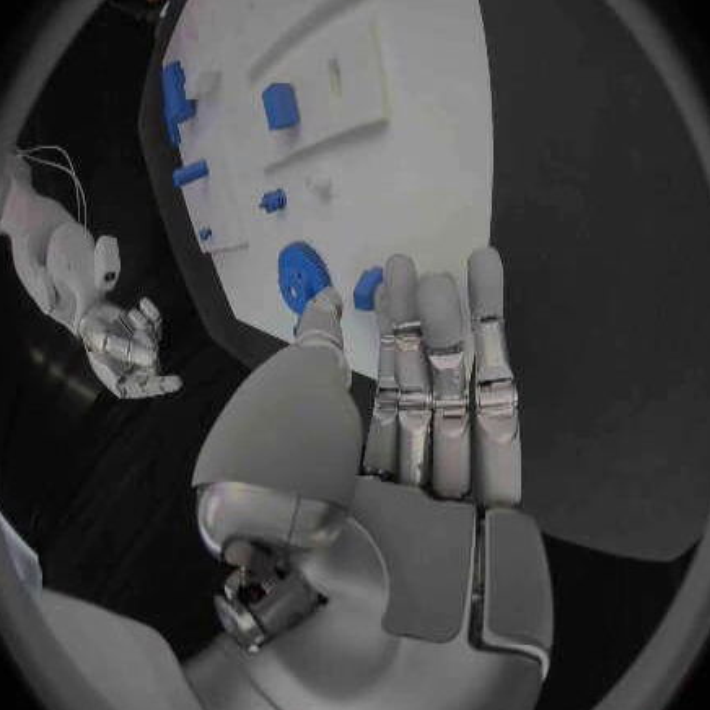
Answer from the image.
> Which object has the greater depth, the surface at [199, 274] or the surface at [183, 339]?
surface at [183, 339]
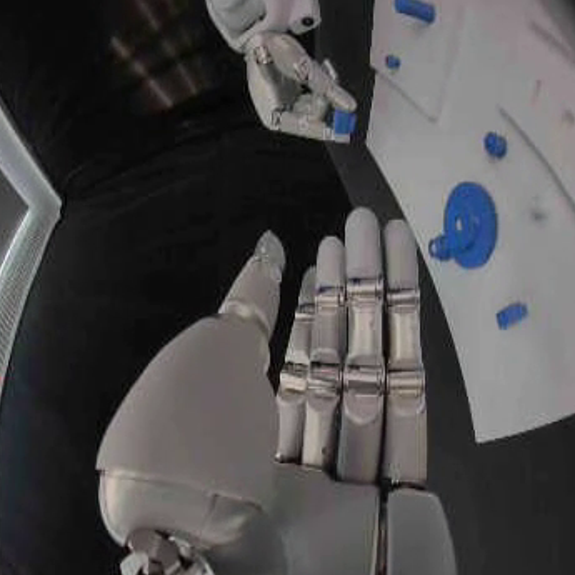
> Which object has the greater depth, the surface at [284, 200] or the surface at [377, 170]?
surface at [284, 200]
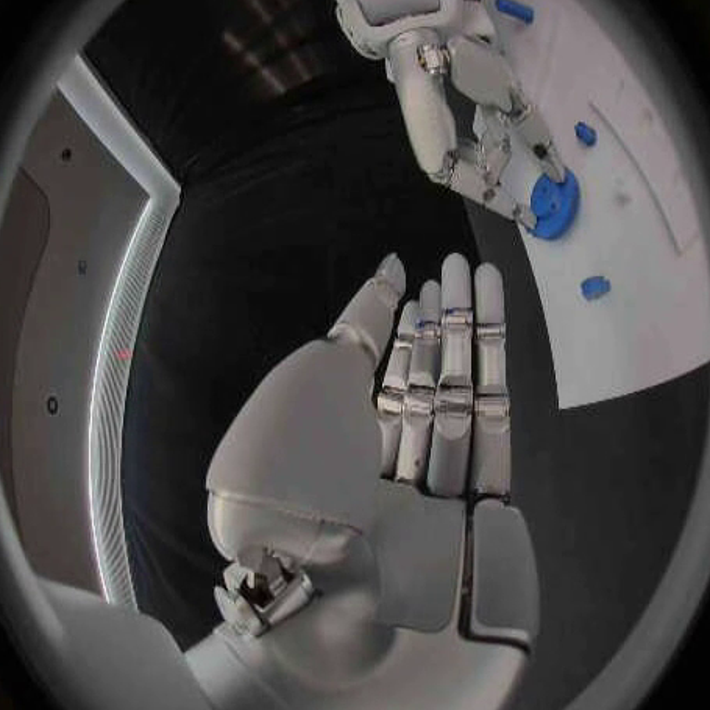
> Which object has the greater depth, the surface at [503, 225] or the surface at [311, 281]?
surface at [311, 281]
